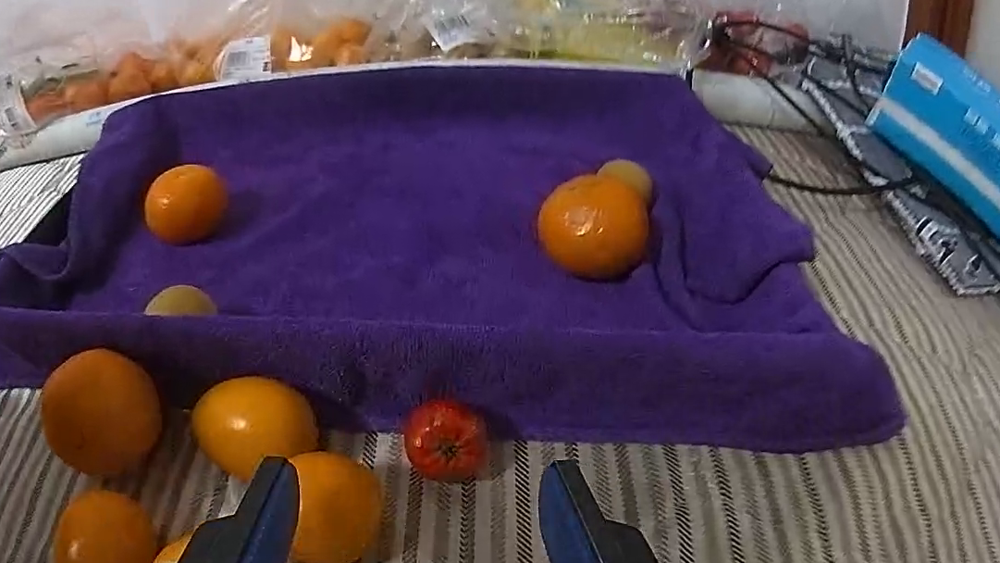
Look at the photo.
(1) The arm sets a ruler down so it separates the orange at (100, 405) from the small red fruit at (444, 433). Which side of the ruler is the small red fruit at (444, 433) on in the image, left or right?
Solution: Right
(2) Suppose a robot drags the orange at (100, 405) a little to the right. Relative to the image, is that away from the centre or toward the centre?
Solution: Toward the centre
